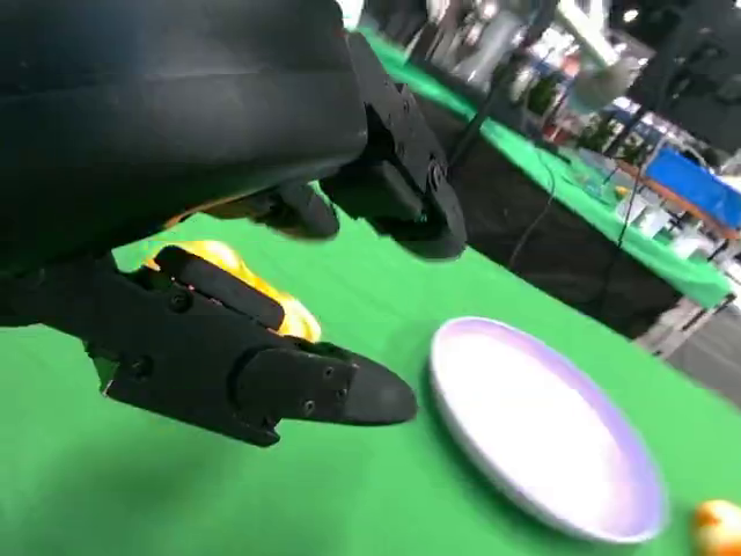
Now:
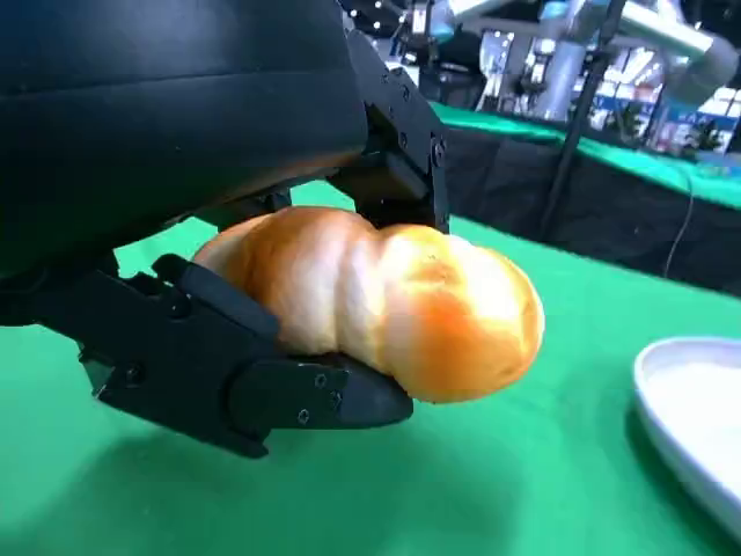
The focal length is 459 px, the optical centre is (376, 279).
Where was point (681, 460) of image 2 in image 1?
[437, 390]
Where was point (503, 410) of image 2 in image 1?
[351, 344]
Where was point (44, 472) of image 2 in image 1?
[69, 337]
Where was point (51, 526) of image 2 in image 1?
[83, 370]
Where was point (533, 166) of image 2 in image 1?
[440, 132]
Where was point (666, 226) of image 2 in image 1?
[526, 214]
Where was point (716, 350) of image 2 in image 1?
[493, 330]
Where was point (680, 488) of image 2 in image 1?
[434, 404]
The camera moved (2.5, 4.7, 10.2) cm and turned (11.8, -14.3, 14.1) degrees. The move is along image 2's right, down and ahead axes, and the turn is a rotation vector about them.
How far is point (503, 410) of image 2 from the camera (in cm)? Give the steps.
In image 1: (351, 344)
Lens distortion: small
Corrected for the turn = (351, 344) rotated by (-11.8, 14.3, -14.1) degrees = (498, 437)
Disparity in y = 437 − 410 = 27 px
Pixels from centre = 437 − 279 = 158 px
Depth = (focal length × move down − pixels from centre × move ahead) ÷ disparity = (459 × 4.7 − 158 × 10.2) ÷ 27 = (2157.3 − 1611.6) ÷ 27 = 545.7 ÷ 27 = 20.2 cm
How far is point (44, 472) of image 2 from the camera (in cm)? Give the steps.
In image 1: (69, 337)
Lens distortion: small
Corrected for the turn = (69, 337) rotated by (-11.8, 14.3, -14.1) degrees = (232, 480)
Disparity in x = 232 − 44 = 188 px
Pixels from centre = 232 − 376 = -144 px
Depth = (focal length × move right − pixels from centre × move ahead) ÷ disparity = (459 × 2.5 − (-144) × 10.2) ÷ 188 = (1147.5 − (-1468.8)) ÷ 188 = 2616.3 ÷ 188 = 13.9 cm
